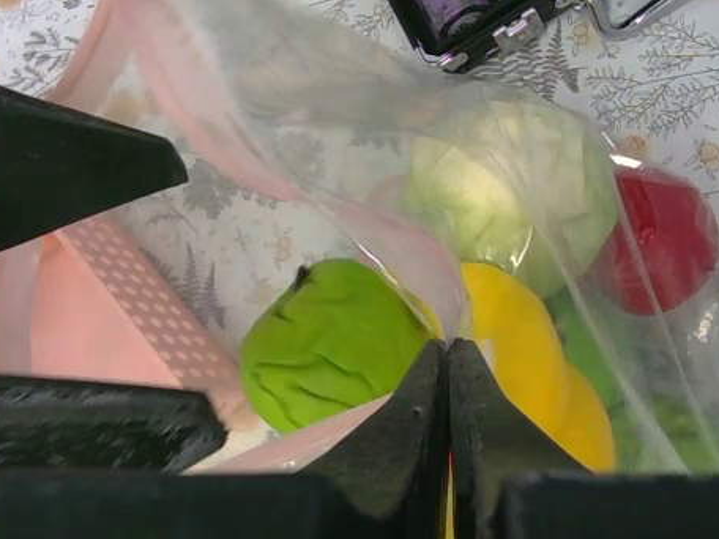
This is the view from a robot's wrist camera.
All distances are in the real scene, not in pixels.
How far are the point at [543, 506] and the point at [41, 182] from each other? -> Approximately 18.5 centimetres.
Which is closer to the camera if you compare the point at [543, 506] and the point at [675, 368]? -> The point at [543, 506].
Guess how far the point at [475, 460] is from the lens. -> Approximately 8.2 centimetres.
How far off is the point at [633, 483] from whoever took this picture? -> Approximately 3.1 centimetres.
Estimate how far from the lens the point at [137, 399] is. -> Approximately 12.0 centimetres.
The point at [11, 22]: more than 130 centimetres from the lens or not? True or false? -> False.
